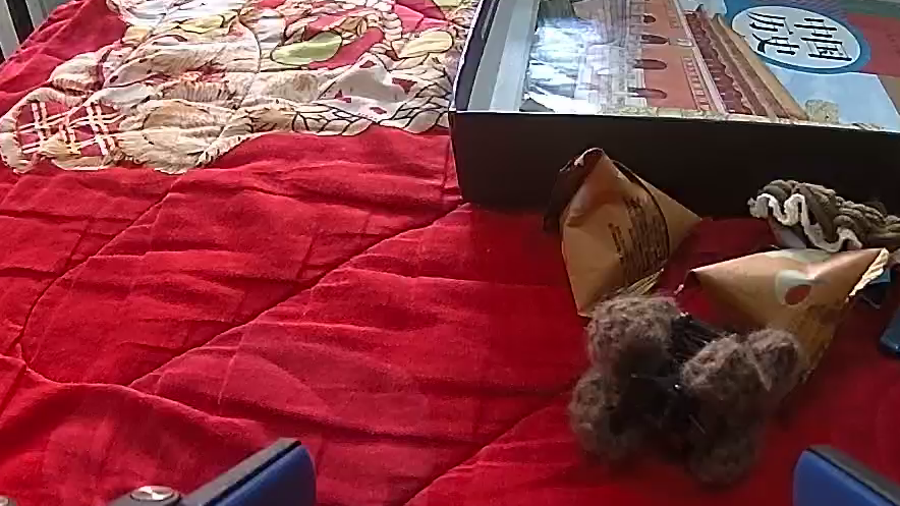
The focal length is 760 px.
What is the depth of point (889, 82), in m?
0.358
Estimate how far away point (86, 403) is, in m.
0.212
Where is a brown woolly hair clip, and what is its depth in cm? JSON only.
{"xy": [678, 388], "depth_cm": 18.3}
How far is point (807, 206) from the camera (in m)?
0.227
